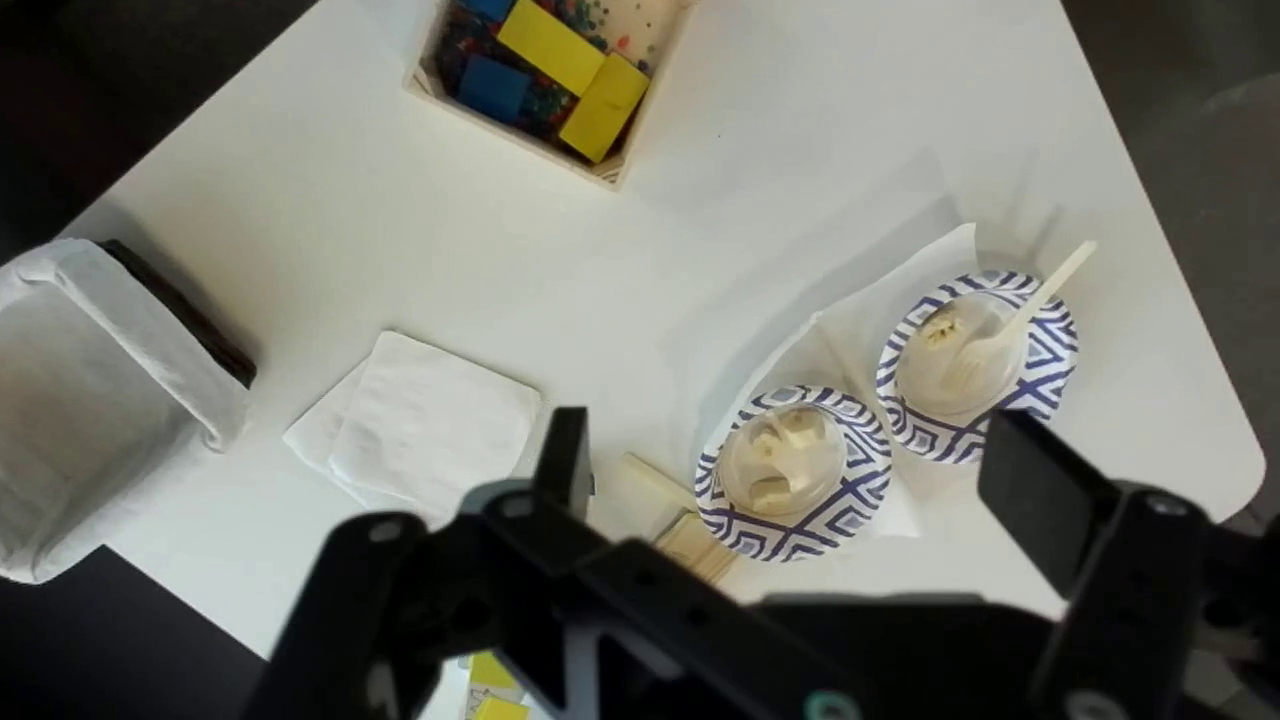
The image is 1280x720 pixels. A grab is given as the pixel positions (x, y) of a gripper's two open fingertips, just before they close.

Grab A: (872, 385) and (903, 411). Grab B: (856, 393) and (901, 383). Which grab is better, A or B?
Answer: B

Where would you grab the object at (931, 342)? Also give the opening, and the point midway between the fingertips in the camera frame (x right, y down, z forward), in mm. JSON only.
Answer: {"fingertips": [[972, 352], [1077, 296]], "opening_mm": 86, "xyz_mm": [284, -28, 550]}

